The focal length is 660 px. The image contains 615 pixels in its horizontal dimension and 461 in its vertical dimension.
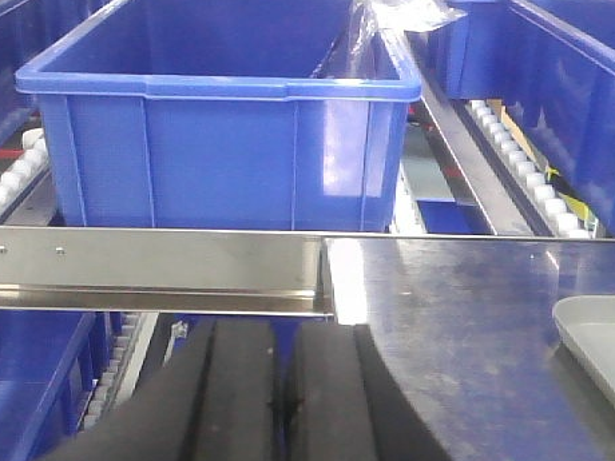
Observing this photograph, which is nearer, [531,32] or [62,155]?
[62,155]

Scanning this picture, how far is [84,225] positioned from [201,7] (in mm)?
461

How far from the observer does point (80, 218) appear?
2.082ft

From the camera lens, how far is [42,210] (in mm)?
680

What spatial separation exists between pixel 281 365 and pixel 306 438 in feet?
0.073

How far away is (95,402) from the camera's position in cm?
116.3

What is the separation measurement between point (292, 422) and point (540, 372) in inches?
14.17

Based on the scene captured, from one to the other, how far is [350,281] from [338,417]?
1.416 feet

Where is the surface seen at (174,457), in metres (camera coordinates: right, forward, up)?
(-0.015, 0.075, -0.026)

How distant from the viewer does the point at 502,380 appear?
409mm

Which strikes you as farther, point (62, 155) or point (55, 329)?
point (55, 329)

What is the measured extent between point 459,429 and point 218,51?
0.755 metres

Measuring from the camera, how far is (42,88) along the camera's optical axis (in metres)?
0.550

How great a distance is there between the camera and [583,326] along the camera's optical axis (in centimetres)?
46.5

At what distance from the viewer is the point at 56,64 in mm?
605

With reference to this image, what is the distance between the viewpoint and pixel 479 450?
352 millimetres

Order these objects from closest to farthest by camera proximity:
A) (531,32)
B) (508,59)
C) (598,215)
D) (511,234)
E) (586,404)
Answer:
(586,404) → (511,234) → (598,215) → (531,32) → (508,59)

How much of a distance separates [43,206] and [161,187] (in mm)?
157

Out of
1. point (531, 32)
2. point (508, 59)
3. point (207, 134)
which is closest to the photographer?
point (207, 134)

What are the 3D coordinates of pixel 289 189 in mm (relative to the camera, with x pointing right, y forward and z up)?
(-17, 627, 40)

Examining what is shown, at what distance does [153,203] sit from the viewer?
626 millimetres

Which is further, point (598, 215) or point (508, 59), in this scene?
point (508, 59)

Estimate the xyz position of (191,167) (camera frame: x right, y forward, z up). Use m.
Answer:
(-0.108, 0.608, 0.059)
